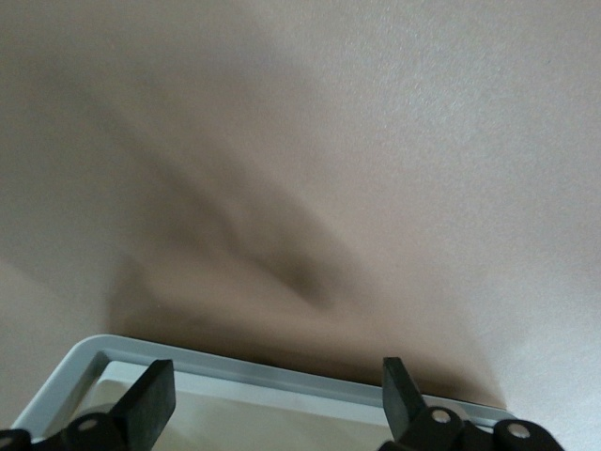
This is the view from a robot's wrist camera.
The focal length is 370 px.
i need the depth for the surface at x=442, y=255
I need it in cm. Depth: 19.2 cm.
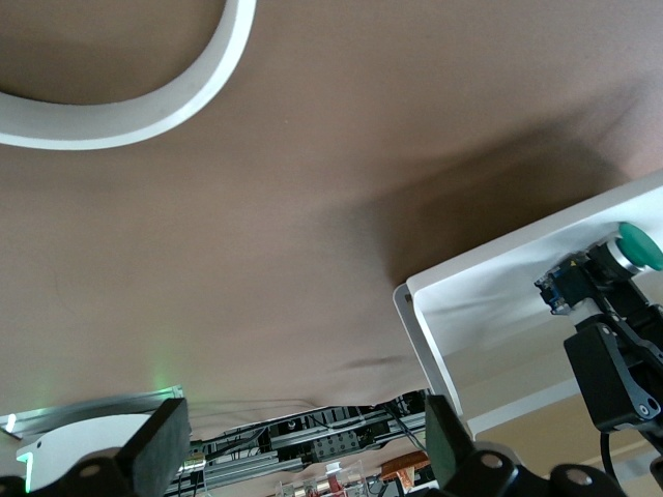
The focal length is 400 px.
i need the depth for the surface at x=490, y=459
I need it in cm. Depth: 10.4 cm.
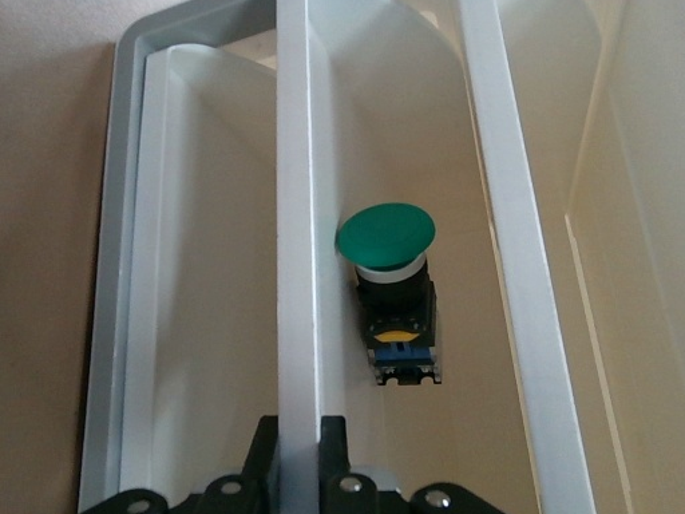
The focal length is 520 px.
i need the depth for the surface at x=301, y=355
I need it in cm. Depth: 14.7 cm.
